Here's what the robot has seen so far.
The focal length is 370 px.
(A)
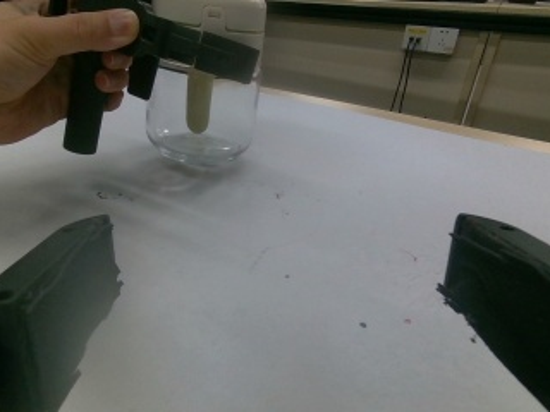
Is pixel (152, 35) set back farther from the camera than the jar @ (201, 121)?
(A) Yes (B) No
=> B
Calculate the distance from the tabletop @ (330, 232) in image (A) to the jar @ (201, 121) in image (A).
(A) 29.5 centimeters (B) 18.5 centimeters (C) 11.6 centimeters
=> C
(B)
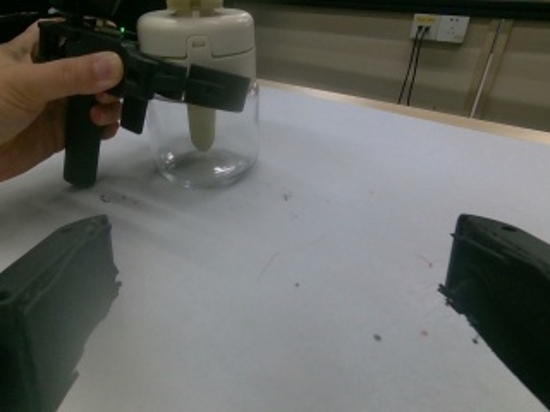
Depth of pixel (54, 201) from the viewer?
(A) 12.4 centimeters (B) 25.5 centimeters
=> B
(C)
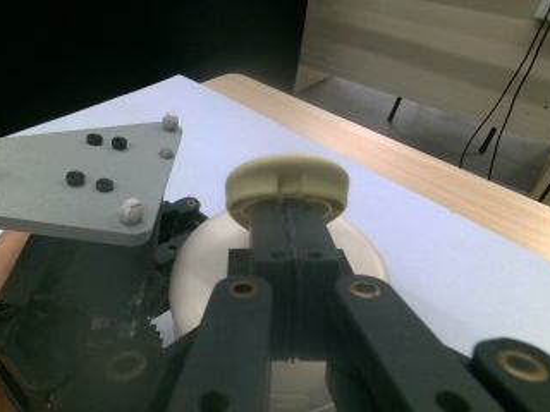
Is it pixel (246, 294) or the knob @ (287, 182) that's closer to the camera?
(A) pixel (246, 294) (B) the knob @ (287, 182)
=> A
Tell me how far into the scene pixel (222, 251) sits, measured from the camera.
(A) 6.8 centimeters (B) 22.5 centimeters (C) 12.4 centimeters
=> C
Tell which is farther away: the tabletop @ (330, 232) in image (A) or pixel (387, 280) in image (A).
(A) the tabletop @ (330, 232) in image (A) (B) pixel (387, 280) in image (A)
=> A
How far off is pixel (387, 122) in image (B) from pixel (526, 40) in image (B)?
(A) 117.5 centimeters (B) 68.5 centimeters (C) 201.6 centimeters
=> A
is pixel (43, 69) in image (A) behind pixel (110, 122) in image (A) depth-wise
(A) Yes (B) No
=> B
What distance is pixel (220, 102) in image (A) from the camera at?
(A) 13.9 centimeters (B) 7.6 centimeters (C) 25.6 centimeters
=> C
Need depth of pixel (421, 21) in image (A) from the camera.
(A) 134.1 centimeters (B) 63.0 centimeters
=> A
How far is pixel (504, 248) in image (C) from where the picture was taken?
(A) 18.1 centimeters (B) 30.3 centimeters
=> B
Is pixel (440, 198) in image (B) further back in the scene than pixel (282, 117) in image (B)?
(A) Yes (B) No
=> B
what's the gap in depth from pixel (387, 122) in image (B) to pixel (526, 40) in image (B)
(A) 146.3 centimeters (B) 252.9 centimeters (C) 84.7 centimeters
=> C
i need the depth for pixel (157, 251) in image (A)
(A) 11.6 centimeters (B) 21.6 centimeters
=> B
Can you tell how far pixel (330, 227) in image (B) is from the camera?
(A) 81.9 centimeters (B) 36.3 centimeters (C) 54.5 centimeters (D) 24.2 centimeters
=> D
